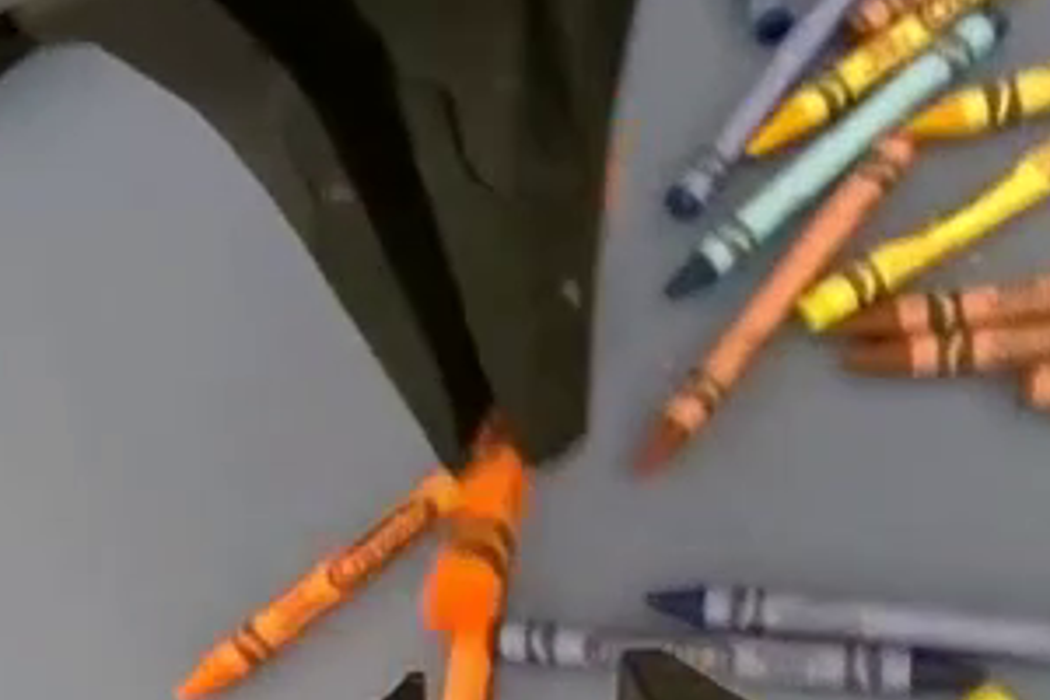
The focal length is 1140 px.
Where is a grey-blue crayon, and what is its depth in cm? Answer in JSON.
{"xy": [775, 663], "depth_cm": 21.5}
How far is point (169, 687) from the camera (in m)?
0.260
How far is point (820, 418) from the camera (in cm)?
23.0
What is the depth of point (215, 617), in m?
0.262
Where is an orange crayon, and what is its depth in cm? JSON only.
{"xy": [852, 204], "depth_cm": 23.7}
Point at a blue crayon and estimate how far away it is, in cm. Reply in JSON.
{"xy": [736, 239], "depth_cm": 24.4}
